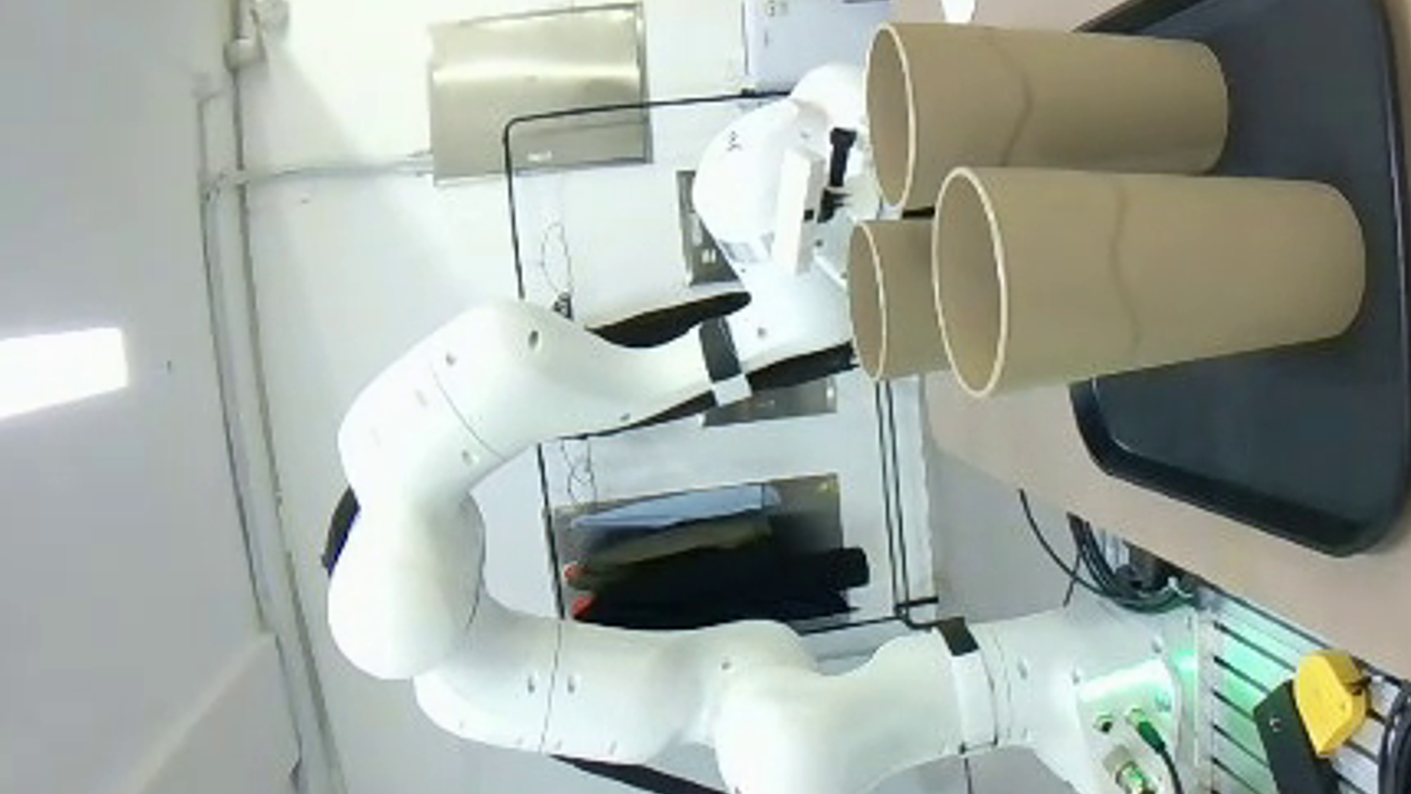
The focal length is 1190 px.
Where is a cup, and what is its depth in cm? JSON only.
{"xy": [956, 96], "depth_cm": 47.5}
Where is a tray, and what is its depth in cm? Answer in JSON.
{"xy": [1278, 441], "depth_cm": 53.0}
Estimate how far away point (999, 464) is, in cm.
95.5
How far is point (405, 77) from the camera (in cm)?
395.2
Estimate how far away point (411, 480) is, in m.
0.89
